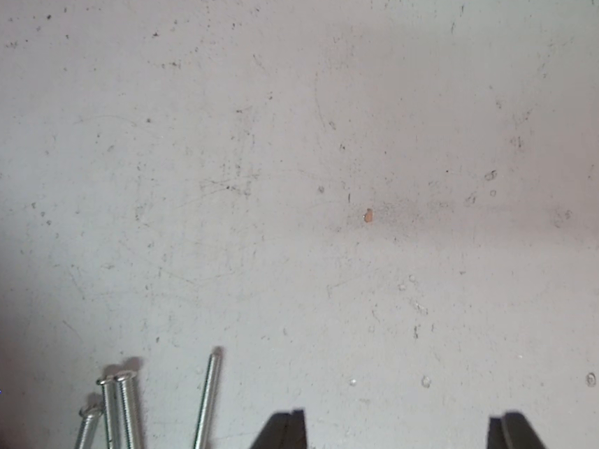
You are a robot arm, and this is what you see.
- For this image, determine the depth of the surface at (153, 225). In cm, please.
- 25.2 cm
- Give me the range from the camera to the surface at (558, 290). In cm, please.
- 21.1 cm
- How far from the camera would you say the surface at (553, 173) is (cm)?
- 21.4 cm
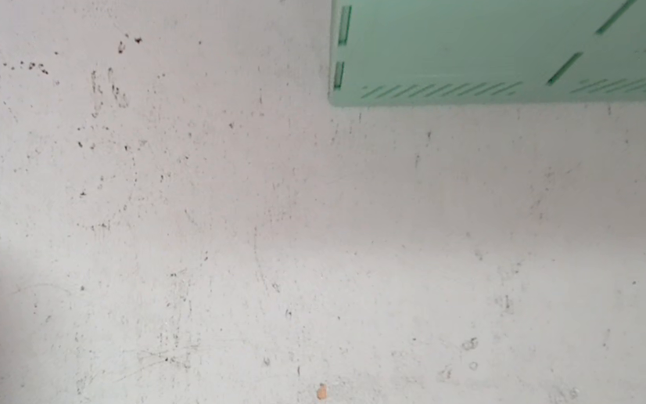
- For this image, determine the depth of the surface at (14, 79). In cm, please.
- 25.4 cm
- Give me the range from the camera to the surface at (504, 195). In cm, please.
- 24.8 cm
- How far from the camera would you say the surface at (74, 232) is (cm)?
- 23.8 cm
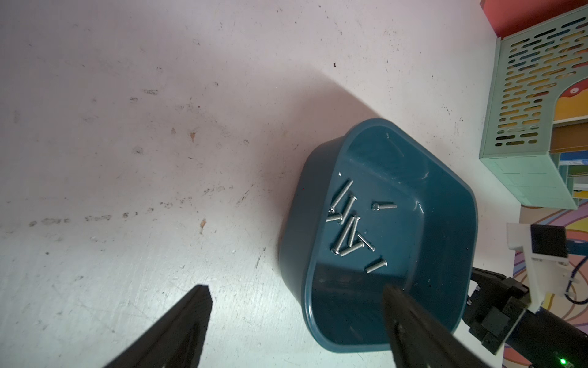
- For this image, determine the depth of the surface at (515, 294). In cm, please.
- 24.9 cm
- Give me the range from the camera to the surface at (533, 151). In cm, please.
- 34.9 cm
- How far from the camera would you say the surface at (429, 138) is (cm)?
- 31.5 cm
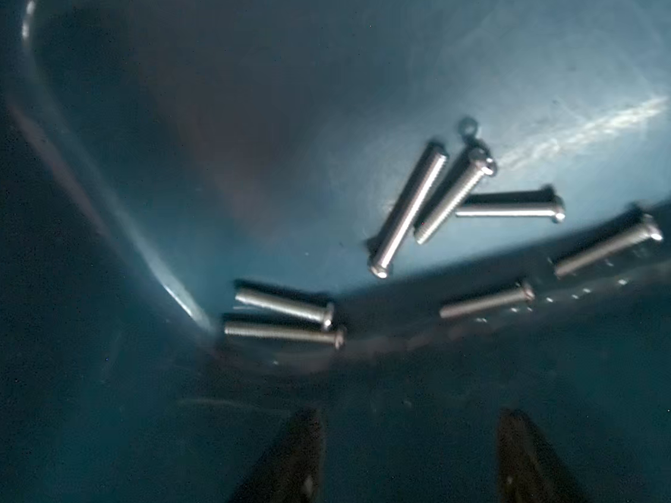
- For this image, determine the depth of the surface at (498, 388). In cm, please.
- 12.4 cm
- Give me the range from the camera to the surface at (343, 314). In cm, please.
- 15.0 cm
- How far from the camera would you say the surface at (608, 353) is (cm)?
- 11.5 cm
